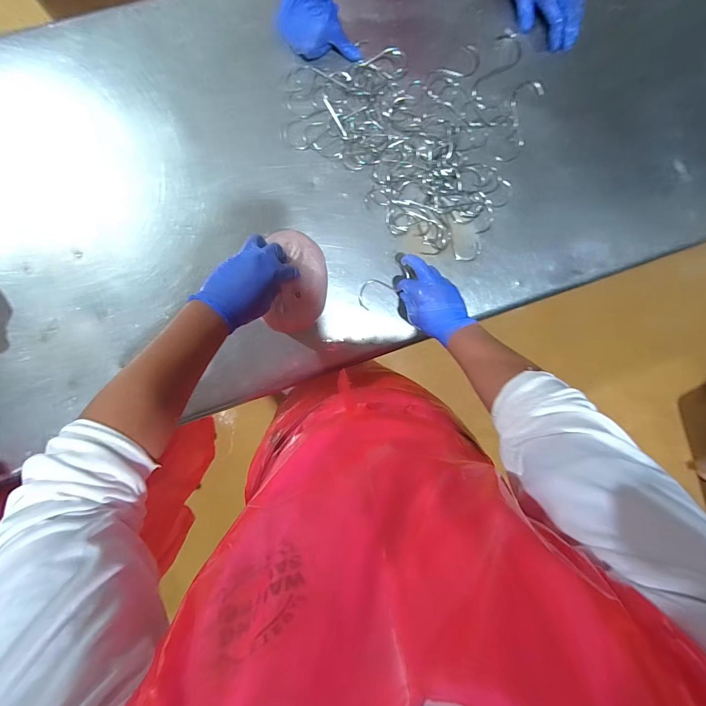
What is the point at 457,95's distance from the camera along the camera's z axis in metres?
0.65

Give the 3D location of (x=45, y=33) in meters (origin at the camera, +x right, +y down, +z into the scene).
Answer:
(-0.531, -0.551, 0.562)

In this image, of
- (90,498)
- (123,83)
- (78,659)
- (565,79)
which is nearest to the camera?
(78,659)

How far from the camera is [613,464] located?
30.0cm

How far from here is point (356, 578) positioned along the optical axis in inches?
8.47

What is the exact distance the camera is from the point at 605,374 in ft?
5.33

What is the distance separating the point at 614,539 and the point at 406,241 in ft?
1.77

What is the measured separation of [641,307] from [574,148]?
1.37 metres

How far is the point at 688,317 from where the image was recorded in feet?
5.51

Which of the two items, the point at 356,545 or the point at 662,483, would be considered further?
the point at 662,483

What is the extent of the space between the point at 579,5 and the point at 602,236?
417 millimetres

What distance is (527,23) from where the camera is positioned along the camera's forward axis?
2.155 feet

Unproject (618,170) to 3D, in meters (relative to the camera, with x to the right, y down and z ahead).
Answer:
(0.525, -0.364, 0.717)

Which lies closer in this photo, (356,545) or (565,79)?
(356,545)

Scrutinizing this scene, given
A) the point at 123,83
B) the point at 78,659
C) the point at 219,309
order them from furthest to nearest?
the point at 123,83
the point at 219,309
the point at 78,659

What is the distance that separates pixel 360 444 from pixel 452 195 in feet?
1.72

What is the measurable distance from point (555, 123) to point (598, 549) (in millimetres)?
746

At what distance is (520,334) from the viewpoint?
5.418 feet

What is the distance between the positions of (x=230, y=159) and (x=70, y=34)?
1.085 ft

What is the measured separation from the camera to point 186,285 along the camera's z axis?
24.02 inches

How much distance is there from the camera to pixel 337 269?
0.65 metres

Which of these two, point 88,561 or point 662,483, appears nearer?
point 88,561

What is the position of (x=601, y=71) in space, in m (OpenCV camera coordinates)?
(0.474, -0.542, 0.685)
